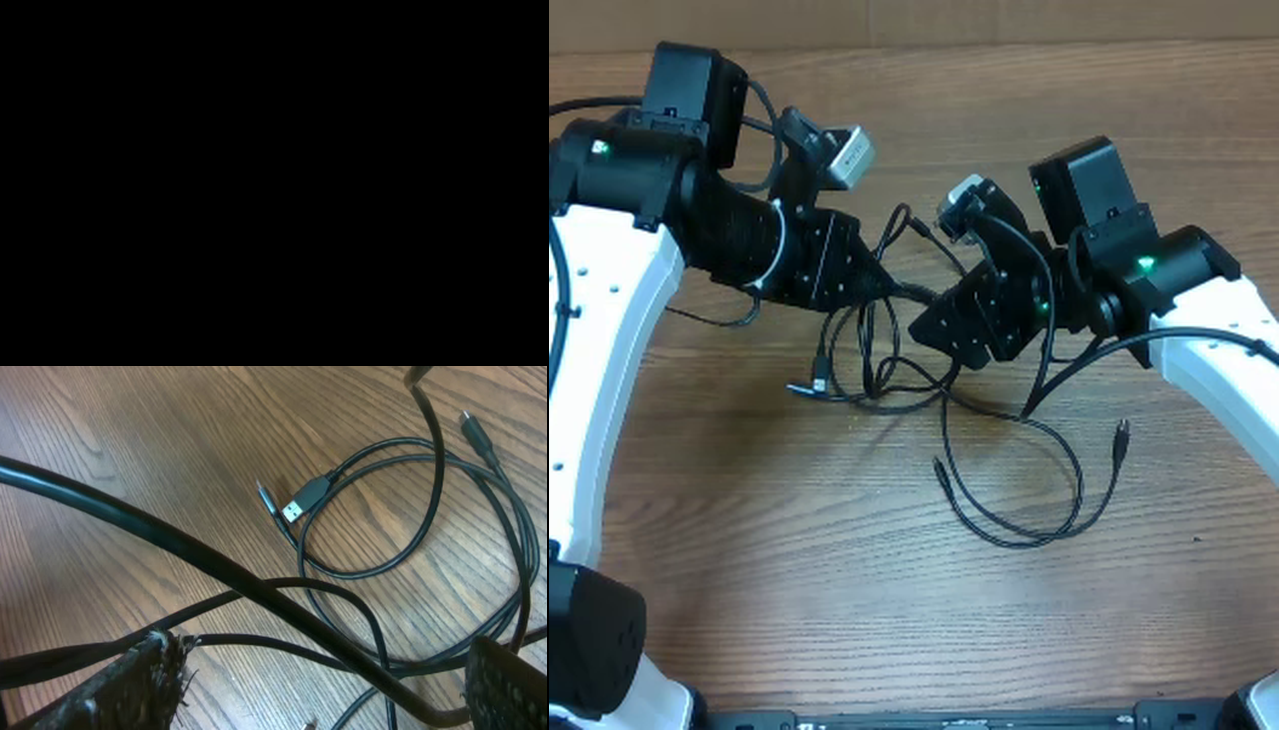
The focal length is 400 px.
Measured against the claw, the USB plug at x=297, y=512 lies left.
Along where the gripper points, the separation between its tips and the USB plug at x=297, y=512 is 191mm.
